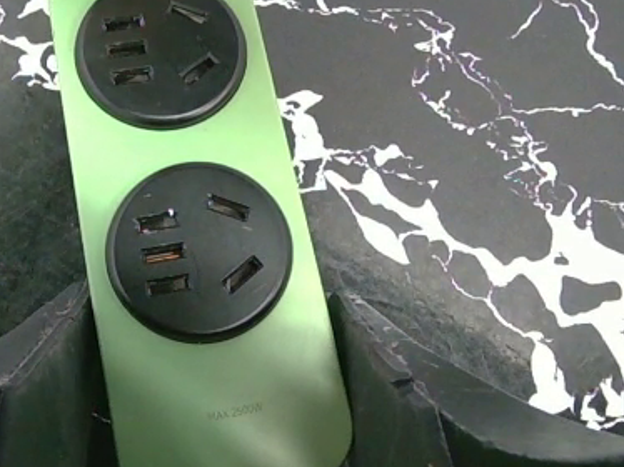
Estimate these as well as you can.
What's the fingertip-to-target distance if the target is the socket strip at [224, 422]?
Approximately 0.033 m.
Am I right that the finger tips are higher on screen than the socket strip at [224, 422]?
Yes.
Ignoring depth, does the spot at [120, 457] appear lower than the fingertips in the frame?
Yes.
